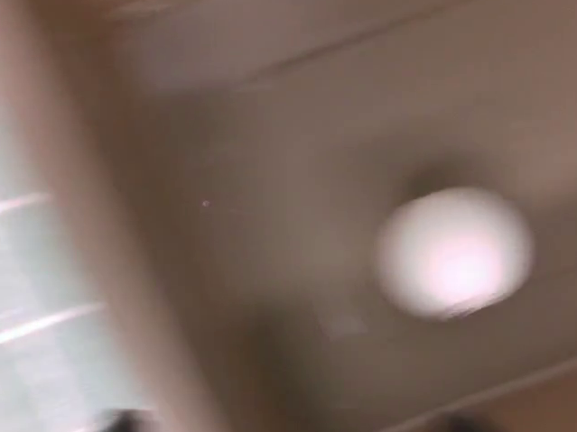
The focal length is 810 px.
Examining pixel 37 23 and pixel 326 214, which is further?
pixel 326 214

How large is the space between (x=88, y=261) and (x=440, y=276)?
13.6 cm

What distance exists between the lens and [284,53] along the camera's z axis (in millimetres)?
277

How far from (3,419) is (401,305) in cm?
14.2

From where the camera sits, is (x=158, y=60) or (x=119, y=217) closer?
(x=119, y=217)

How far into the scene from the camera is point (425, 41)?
0.285m

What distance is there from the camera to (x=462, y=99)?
0.287 metres

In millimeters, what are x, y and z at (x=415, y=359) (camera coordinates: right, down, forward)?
(45, 51, 289)

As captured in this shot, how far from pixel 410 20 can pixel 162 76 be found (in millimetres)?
86

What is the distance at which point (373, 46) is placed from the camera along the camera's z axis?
0.282 m

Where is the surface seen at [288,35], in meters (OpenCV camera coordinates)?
(0.000, -0.060, 0.277)

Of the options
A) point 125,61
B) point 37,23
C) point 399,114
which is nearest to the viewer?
point 37,23

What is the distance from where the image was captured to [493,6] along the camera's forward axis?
28.8cm

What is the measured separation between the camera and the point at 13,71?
17.5 centimetres

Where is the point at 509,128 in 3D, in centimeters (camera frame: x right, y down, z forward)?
(7.8, -3.1, 29.0)

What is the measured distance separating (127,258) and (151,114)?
0.310ft

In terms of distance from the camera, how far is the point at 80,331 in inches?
10.80

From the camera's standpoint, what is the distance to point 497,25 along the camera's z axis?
288mm

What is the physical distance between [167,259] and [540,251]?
14.2 cm

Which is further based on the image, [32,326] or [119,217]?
[32,326]

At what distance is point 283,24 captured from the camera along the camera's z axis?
0.277m

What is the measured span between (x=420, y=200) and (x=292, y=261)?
0.050 metres

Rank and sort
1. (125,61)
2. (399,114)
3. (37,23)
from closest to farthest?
(37,23) < (125,61) < (399,114)
